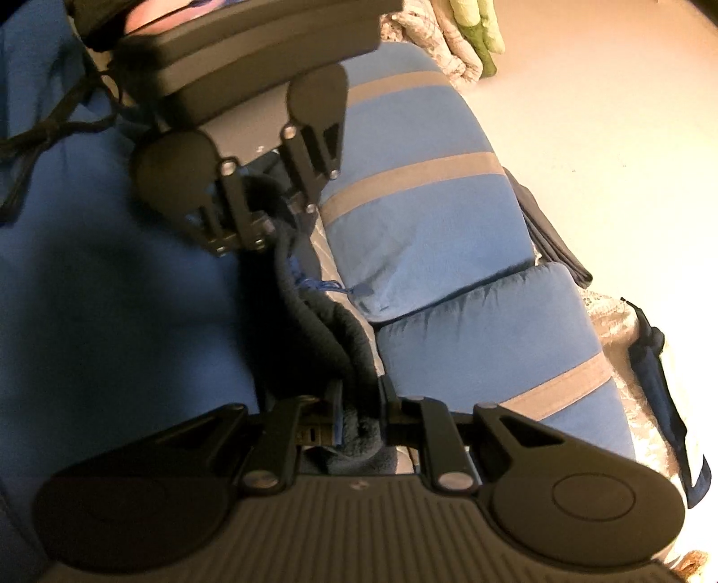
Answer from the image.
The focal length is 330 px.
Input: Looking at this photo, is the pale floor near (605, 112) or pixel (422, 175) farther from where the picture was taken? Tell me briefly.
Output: The pale floor near (605, 112) is further away.
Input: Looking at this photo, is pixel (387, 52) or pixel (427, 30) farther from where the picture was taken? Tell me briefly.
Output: Pixel (427, 30) is further away.
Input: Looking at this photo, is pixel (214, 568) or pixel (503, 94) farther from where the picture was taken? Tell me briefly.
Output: Pixel (503, 94) is further away.
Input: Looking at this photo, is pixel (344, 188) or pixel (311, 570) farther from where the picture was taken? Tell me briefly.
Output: Pixel (344, 188) is further away.
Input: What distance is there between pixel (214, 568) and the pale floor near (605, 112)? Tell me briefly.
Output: Estimated: 112.3 cm.
